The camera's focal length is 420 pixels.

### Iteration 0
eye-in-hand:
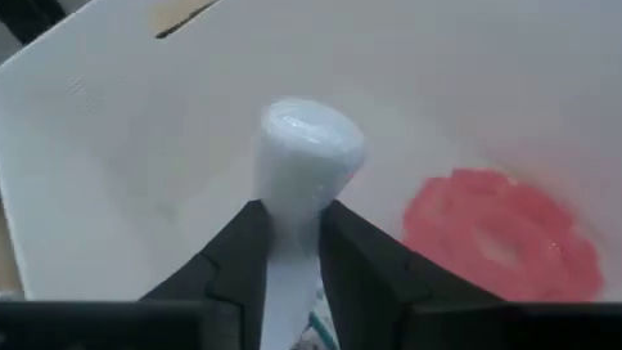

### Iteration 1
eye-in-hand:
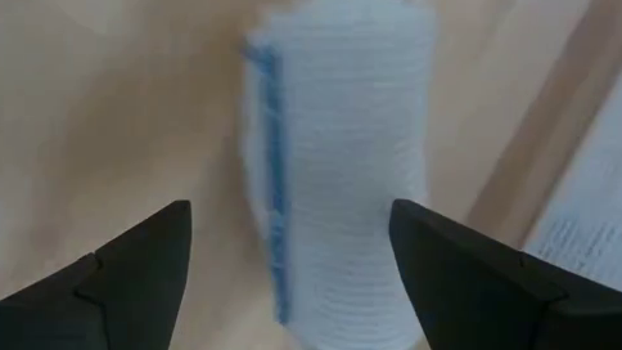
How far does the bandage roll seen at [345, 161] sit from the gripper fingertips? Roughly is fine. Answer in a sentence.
It measures 22 millimeters.
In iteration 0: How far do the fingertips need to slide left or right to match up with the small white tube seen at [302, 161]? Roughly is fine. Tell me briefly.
Best guess: 2 millimeters right.
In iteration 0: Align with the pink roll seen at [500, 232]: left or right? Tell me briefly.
Right.
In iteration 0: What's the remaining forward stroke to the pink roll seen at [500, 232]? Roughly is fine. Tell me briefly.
152 millimeters forward.
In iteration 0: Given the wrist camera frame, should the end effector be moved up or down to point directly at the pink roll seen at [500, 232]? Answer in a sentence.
The gripper should go down.
